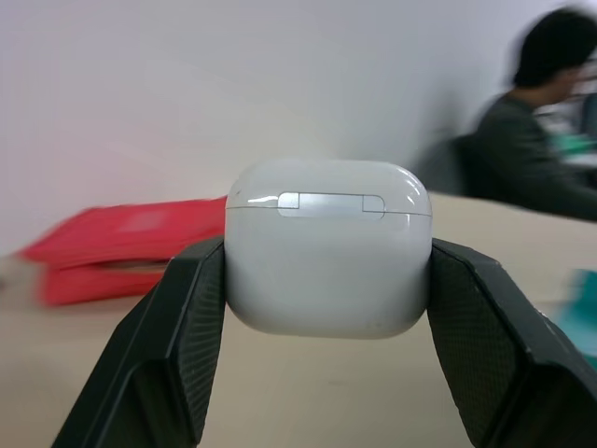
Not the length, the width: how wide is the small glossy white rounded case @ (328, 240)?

around 0.051 m

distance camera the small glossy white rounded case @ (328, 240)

around 0.087 m

